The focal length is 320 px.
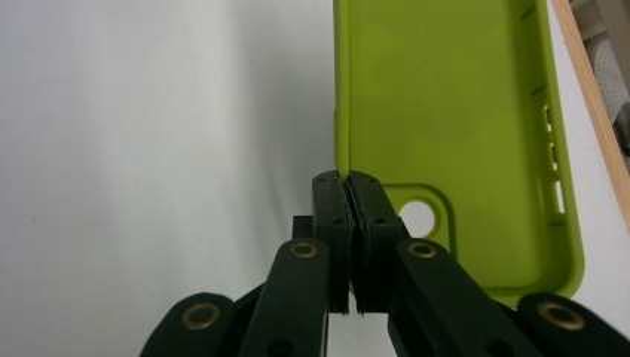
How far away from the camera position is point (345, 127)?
9.2 centimetres

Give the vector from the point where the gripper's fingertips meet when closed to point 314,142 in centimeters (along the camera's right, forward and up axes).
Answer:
(-0.9, 7.4, 2.7)

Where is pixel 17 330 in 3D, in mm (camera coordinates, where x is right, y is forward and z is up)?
(-109, 118, -56)

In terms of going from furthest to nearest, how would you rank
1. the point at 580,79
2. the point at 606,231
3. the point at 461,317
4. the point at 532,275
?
the point at 580,79 → the point at 606,231 → the point at 532,275 → the point at 461,317

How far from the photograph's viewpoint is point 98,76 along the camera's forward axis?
0.145 meters

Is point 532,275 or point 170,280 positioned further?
point 170,280

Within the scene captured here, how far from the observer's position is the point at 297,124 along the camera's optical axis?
184 millimetres

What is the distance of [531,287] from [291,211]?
11.1 centimetres

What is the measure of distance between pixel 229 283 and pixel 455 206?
10.8 cm

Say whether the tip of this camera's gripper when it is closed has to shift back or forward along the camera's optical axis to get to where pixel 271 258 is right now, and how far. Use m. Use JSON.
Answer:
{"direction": "forward", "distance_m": 0.051}

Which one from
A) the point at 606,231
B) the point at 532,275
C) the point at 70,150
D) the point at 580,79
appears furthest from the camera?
the point at 580,79

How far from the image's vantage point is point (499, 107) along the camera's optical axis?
9.9cm

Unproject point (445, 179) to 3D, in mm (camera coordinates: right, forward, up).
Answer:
(39, 96, 0)

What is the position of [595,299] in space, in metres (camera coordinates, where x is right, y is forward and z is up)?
(0.239, 0.274, -0.104)

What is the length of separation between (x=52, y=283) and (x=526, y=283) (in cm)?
16.6

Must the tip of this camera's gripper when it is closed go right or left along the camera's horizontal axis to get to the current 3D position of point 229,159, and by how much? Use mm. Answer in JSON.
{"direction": "left", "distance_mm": 52}

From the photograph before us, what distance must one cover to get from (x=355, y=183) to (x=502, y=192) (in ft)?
0.149

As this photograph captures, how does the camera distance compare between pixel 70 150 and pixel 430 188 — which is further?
pixel 70 150

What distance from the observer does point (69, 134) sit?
0.136 meters

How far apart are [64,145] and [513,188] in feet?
0.556

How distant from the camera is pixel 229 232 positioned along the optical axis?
0.514 ft

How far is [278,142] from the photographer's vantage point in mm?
177

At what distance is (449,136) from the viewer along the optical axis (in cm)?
9.8

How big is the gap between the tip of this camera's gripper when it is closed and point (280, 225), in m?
0.065

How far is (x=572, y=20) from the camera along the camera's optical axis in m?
0.397

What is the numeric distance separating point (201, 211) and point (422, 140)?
10.6 centimetres

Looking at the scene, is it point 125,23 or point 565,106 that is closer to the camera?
point 125,23
